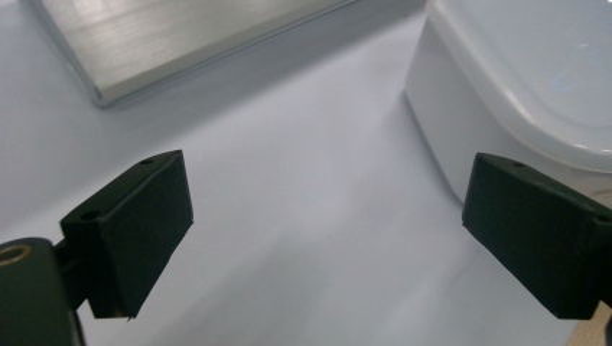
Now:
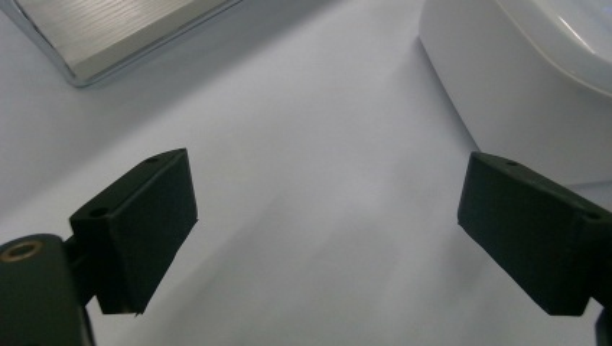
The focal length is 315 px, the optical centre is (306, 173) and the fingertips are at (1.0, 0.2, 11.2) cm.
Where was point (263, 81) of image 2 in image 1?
[267, 117]
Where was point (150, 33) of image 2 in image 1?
[172, 66]
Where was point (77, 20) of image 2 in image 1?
[107, 49]
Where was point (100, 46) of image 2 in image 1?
[127, 74]
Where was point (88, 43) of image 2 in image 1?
[116, 70]
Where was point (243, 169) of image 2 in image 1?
[247, 193]
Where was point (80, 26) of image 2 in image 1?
[110, 54]
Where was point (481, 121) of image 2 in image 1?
[455, 168]
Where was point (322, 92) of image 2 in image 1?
[319, 132]
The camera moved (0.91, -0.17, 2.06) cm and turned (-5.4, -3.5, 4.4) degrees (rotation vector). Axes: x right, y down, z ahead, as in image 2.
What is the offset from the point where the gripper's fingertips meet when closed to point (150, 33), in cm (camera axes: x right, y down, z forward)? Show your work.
In image 1: (172, 66)
Lens distortion: small
With the camera's turn undone = (172, 66) rotated by (5.4, 3.5, -4.4) degrees = (181, 45)
Shift in x = 181 − 150 = 31 px
Pixels from centre = 181 − 306 = -125 px
Depth = (focal length × move right − pixels from centre × move ahead) ÷ shift = (315 × 0.91 − (-125) × 2.06) ÷ 31 = (286.65 − (-257.5)) ÷ 31 = 544.15 ÷ 31 = 17.6 cm
Right of the camera = (x − centre x) × depth ÷ focal length = (150 − 306) × 17.6 ÷ 315 = -8.7 cm
Down from the camera = (y − centre y) × depth ÷ focal length = (33 − 173) × 17.6 ÷ 315 = -7.8 cm
From the fingertips = (right, down, depth) − fingertips = (-8.7, -7.8, 17.6) − (1.0, 0.2, 11.2) = (-9.7, -8.0, 6.4) cm
Is that point where the fingertips would close? no
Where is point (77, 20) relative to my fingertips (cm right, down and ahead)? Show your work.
In image 1: (107, 49)
Lens distortion: small
With the camera's turn undone = (107, 49) rotated by (5.4, 3.5, -4.4) degrees = (116, 34)
Shift in x = 116 − 77 = 39 px
Pixels from centre = 116 − 306 = -190 px
Depth = (focal length × move right − pixels from centre × move ahead) ÷ shift = (315 × 0.91 − (-190) × 2.06) ÷ 39 = (286.65 − (-391.4)) ÷ 39 = 678.05 ÷ 39 = 17.4 cm
Right of the camera ≈ -12.8 cm
Down from the camera ≈ -8.5 cm
From the fingertips = (right, down, depth) − fingertips = (-12.8, -8.5, 17.4) − (1.0, 0.2, 11.2) = (-13.8, -8.7, 6.2) cm
Is that point where the fingertips would close? no
